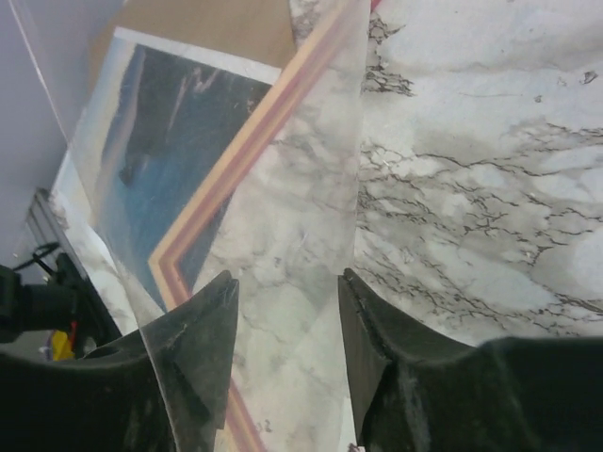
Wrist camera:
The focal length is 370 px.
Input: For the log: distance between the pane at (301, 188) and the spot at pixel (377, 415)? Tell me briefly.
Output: Around 251 mm.
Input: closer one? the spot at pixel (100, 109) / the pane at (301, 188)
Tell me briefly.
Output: Should be the pane at (301, 188).
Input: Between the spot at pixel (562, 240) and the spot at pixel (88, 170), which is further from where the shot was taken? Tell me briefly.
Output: That's the spot at pixel (88, 170).
